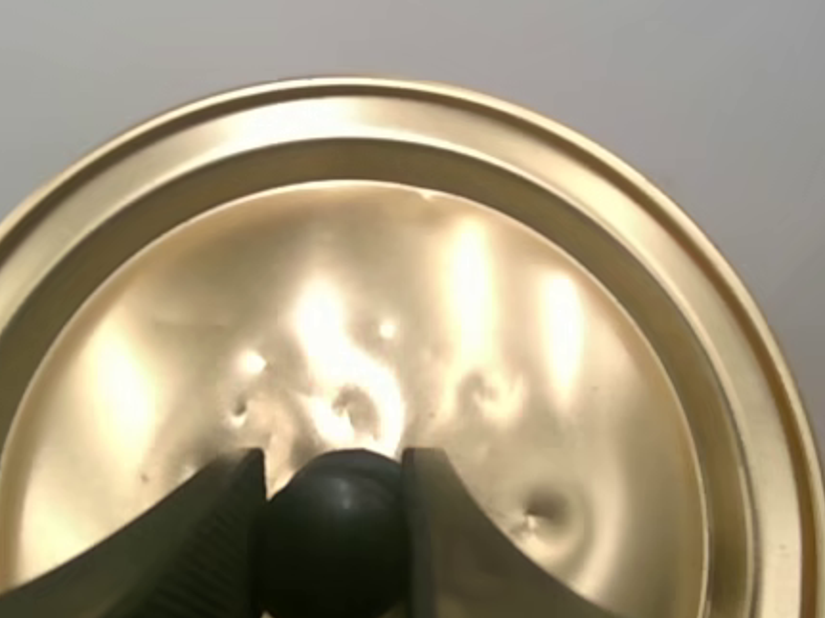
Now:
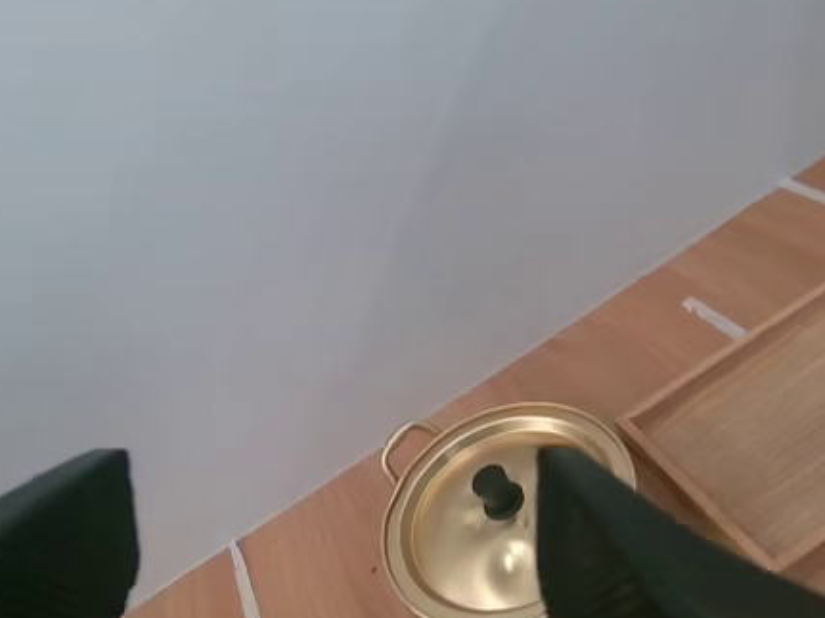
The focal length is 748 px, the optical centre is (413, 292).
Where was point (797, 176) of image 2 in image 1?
out of view
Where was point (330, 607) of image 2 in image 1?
out of view
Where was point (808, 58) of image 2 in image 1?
out of view
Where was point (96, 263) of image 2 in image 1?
hidden
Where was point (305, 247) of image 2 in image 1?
hidden
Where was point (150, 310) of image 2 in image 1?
hidden
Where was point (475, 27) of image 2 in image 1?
[791, 251]
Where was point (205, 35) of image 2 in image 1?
hidden
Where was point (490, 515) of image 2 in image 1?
out of view
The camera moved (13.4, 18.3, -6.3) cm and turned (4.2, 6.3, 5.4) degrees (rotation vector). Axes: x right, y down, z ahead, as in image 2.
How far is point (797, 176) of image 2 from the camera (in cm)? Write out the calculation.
Match in image 1: out of view, so can't triangulate
Estimated depth ~ 70.5 cm
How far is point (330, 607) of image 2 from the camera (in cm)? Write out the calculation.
Match in image 1: out of view, so can't triangulate
Estimated depth ~ 56.4 cm
